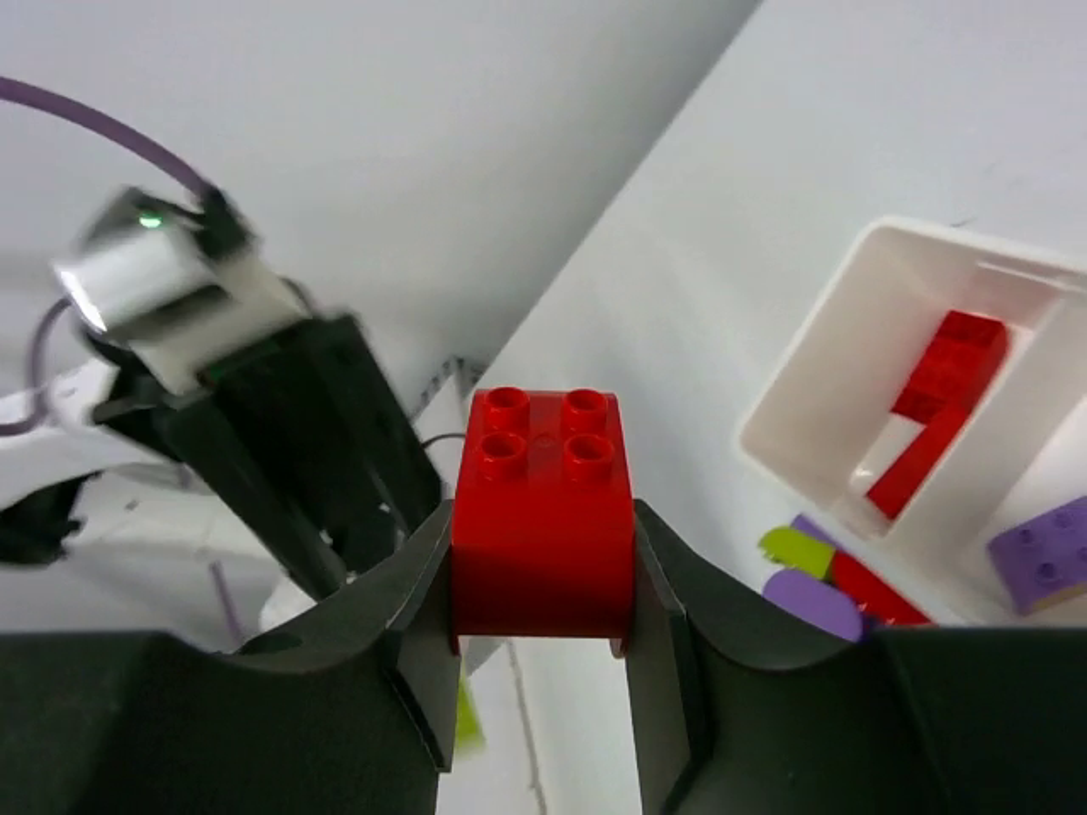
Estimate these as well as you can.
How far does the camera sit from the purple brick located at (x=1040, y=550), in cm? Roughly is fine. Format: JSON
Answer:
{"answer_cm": 29}
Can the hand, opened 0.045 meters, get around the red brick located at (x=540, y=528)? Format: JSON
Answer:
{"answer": true}
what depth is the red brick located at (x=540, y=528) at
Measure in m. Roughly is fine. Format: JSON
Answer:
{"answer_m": 0.11}
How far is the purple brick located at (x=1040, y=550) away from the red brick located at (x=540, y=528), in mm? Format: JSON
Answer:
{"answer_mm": 280}
